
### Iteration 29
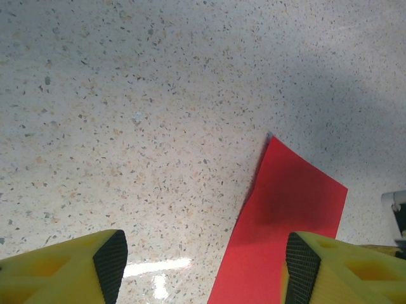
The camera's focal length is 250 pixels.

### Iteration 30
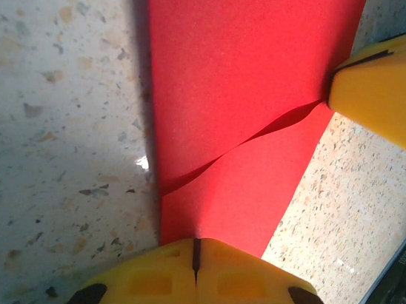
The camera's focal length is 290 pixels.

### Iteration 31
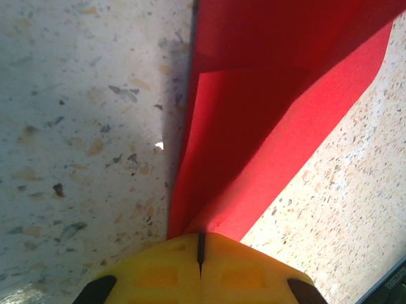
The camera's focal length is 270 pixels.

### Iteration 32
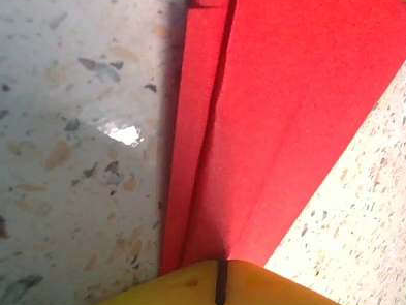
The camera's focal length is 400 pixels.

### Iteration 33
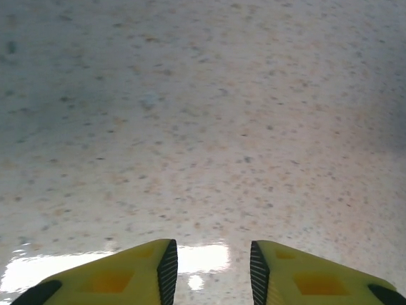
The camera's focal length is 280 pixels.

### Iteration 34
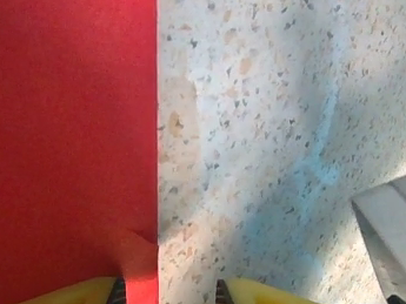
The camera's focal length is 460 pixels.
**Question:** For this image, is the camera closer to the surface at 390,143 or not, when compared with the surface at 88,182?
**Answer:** No.

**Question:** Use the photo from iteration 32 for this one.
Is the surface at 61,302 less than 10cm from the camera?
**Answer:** Yes.

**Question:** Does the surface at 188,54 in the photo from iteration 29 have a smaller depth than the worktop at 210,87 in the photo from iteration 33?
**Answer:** No.

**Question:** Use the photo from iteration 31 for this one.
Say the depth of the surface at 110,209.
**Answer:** Approximately 6.9cm.

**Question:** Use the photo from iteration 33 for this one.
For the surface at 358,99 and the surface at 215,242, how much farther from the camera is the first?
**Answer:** Approximately 3.5cm.

